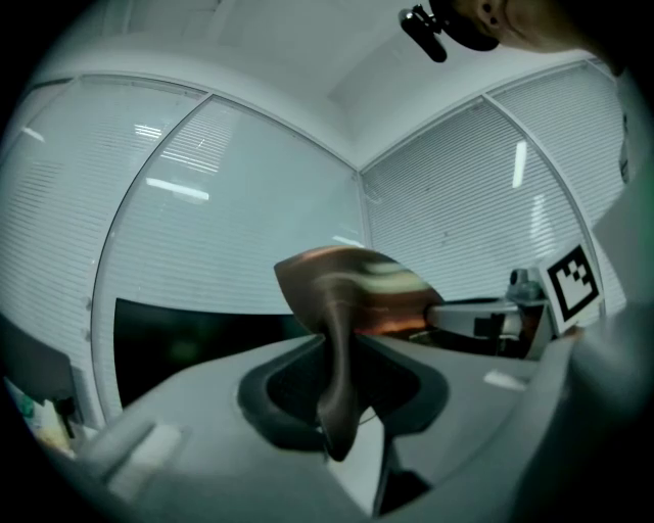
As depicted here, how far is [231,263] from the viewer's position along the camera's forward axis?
464 millimetres

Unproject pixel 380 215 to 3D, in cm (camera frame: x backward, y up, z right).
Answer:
(-96.4, 30.0, 32.8)

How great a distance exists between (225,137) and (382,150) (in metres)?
1.016

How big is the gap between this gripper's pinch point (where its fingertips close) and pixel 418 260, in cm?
76.5

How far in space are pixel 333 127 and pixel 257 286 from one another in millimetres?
1479

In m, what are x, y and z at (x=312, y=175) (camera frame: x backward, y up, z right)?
(-0.829, 0.500, -0.107)

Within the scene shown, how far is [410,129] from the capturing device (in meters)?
0.797

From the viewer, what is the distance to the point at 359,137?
1.222m

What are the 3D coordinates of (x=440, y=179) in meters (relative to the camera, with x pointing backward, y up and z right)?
(-0.673, 0.441, 0.596)

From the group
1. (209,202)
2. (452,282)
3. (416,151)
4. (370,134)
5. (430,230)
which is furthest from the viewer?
(370,134)

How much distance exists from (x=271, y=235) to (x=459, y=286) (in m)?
0.832

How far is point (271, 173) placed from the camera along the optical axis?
649mm

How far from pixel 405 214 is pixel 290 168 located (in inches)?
27.13

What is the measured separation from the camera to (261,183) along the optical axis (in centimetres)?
60.3

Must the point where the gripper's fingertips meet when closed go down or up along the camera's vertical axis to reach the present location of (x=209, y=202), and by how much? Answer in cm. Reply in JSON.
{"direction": "up", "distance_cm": 26.0}

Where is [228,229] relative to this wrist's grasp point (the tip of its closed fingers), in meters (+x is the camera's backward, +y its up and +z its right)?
(-0.369, 0.163, -0.367)

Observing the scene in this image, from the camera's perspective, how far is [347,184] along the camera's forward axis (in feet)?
3.479

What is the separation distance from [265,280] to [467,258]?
842mm

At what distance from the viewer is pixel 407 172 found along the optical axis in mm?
842

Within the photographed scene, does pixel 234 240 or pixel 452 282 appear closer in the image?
pixel 234 240

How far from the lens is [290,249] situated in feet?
2.054

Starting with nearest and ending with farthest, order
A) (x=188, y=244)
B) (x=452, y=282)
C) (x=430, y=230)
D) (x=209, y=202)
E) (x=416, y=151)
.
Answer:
(x=188, y=244) → (x=209, y=202) → (x=452, y=282) → (x=430, y=230) → (x=416, y=151)

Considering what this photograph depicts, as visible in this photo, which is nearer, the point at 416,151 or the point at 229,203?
the point at 229,203

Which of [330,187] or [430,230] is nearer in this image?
[430,230]

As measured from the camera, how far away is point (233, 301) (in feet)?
1.443

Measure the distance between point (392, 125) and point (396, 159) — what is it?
37.9cm

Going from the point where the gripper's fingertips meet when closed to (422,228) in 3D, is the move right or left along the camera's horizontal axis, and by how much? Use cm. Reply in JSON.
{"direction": "right", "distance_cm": 47.8}
